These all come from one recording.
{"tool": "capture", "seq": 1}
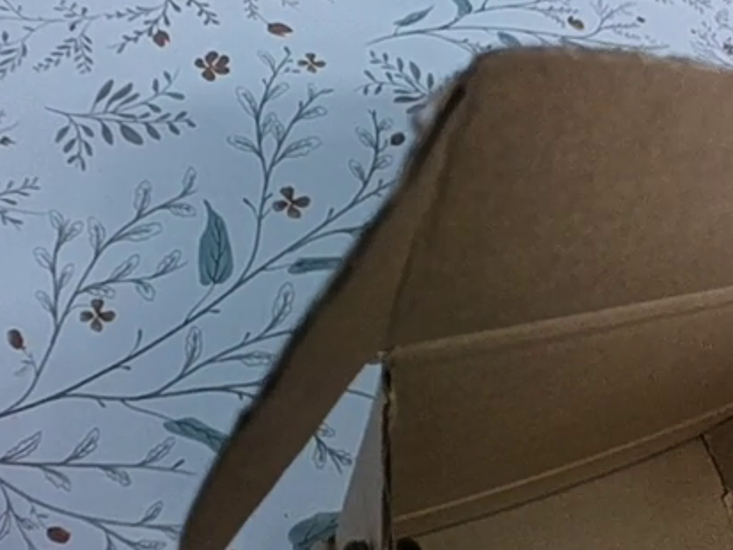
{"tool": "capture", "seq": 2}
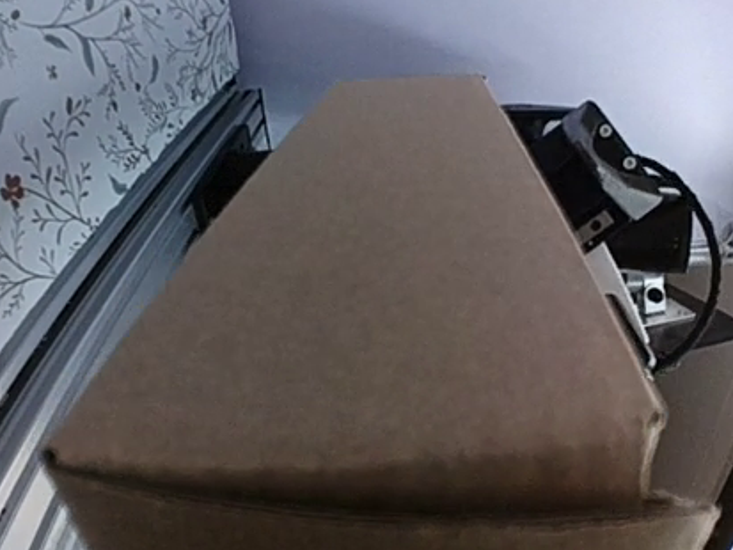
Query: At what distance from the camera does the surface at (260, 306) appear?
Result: 2.5 inches
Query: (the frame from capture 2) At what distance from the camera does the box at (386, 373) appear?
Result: 2.0 inches
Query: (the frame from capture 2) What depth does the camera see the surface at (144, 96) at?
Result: 17.0 inches
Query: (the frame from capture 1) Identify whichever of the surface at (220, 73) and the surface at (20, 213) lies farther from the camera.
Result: The surface at (220, 73)
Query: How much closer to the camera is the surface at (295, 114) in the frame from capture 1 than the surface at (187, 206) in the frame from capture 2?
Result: 10.3 inches
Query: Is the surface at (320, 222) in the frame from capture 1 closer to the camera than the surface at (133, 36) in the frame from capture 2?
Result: Yes
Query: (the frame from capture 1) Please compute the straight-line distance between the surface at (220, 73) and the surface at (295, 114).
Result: 1.6 inches
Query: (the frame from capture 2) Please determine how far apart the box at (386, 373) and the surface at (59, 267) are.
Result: 12.3 inches
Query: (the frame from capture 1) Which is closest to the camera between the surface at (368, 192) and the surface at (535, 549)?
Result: The surface at (535, 549)
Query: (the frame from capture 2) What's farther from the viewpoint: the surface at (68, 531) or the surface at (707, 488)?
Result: The surface at (707, 488)
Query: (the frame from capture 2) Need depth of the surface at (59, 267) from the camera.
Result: 12.2 inches
